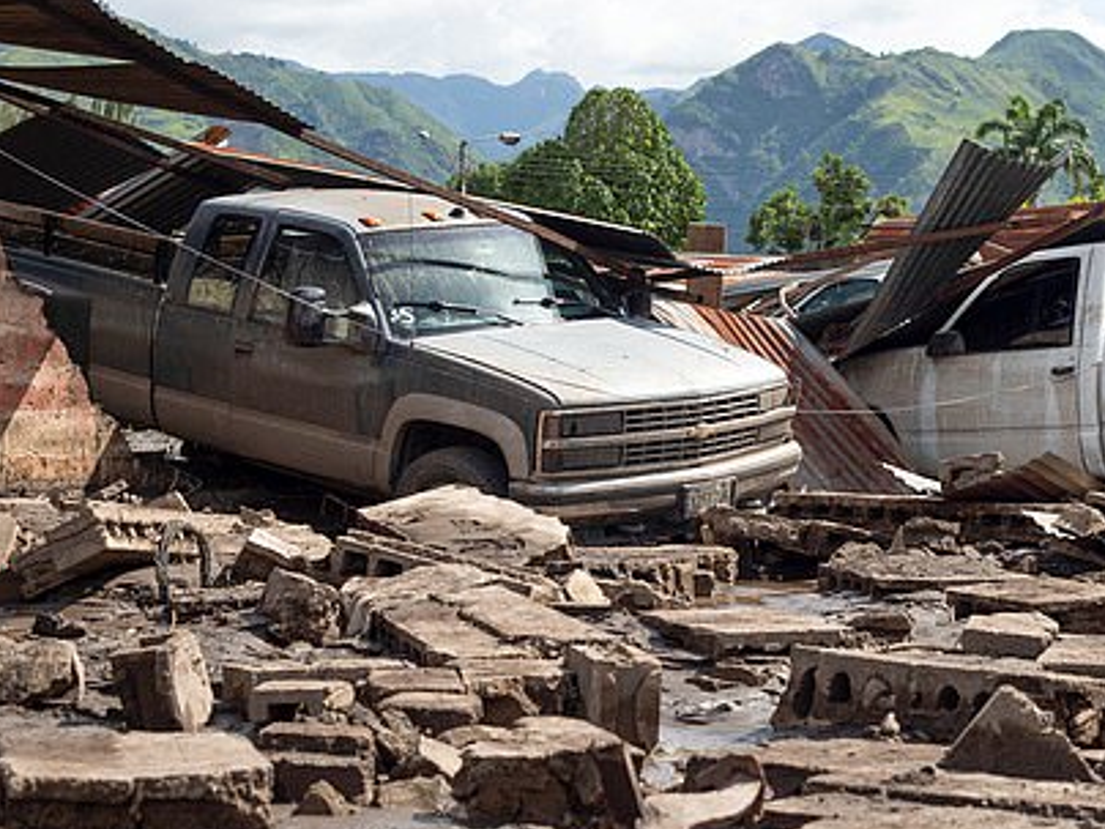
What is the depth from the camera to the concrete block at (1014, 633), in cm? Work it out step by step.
Edges: (959, 635), (1057, 635)
Real size parallel to the image plane ≈ 34.5 cm
Size in the image = 1057 - 959 = 98 px
Focal length ≈ 2080 px
Depth = focal length · real size / size in the image = 2080 · 34.5 / 98 = 732.2 cm
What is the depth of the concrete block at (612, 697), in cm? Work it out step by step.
Edges: (634, 648), (635, 747)
Real size parallel to the image plane ≈ 29.3 cm
Size in the image = √((635 - 634)² + (747 - 648)²) = 99 px
Depth = focal length · real size / size in the image = 2080 · 29.3 / 99 = 615.6 cm
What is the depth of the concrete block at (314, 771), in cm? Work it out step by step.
Edges: (272, 776), (375, 779)
Real size parallel to the image plane ≈ 27.3 cm
Size in the image = √((375 - 272)² + (779 - 776)²) = 103 px
Depth = focal length · real size / size in the image = 2080 · 27.3 / 103 = 551.3 cm
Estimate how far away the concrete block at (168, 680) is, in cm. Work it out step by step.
Edges: (113, 680), (211, 680)
Real size parallel to the image plane ≈ 28.9 cm
Size in the image = 211 - 113 = 98 px
Depth = focal length · real size / size in the image = 2080 · 28.9 / 98 = 613.4 cm
